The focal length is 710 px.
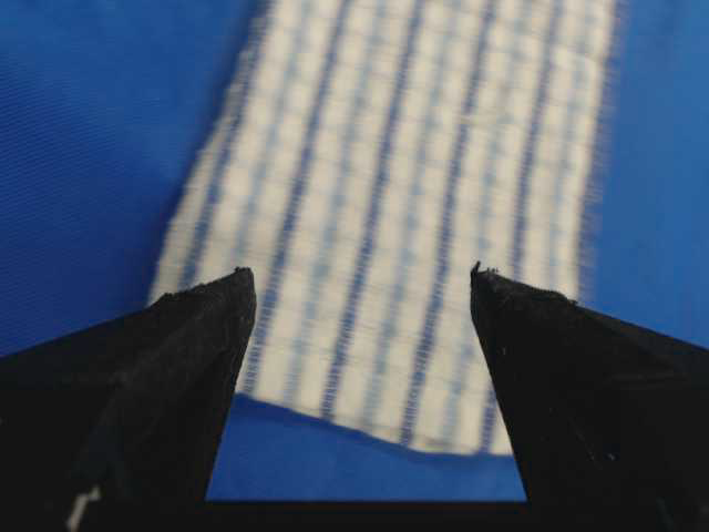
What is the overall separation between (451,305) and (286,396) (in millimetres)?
69

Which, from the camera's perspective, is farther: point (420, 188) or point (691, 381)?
point (420, 188)

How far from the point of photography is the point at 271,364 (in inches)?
9.41

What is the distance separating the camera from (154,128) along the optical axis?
247 millimetres

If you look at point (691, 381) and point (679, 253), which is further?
point (679, 253)

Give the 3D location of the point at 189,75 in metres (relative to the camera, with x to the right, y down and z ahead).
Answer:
(-0.055, -0.067, 0.254)

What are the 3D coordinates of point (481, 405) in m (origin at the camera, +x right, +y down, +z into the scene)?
(0.050, 0.051, 0.253)

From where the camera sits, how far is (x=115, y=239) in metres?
0.24

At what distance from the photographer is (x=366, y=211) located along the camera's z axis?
25.8 centimetres

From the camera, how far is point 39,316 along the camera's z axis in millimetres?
227

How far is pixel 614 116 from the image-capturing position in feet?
0.95

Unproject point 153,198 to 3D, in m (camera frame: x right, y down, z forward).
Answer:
(-0.065, -0.022, 0.242)

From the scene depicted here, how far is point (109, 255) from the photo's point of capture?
235 millimetres

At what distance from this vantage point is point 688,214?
0.944 ft

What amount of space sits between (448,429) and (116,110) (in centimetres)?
16.1

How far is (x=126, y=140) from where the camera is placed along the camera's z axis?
0.24m

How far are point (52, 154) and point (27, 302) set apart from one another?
50 mm

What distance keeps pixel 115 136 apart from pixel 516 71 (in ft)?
0.52

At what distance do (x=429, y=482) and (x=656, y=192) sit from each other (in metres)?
0.15

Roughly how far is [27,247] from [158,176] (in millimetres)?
49
